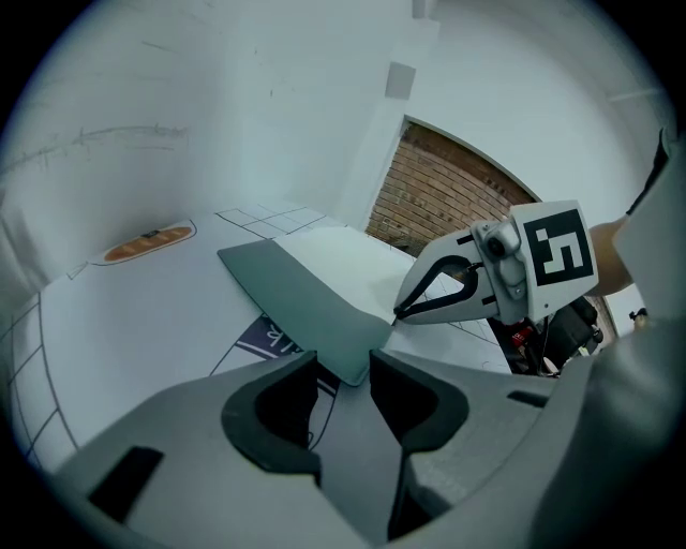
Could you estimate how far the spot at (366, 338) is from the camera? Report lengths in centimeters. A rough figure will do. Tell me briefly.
Roughly 16 centimetres from the viewpoint.
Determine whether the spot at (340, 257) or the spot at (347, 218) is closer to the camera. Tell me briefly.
That would be the spot at (340, 257).
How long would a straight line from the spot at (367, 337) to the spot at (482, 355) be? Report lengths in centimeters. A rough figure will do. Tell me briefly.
Somewhere around 21 centimetres.
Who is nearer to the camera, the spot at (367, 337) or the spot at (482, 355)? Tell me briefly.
The spot at (367, 337), it seems.
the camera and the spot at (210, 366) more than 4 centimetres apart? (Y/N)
Y
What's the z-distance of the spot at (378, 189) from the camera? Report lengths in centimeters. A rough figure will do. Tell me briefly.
Roughly 113 centimetres from the viewpoint.
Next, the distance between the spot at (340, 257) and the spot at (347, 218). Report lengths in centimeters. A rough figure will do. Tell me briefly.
I get 92 centimetres.
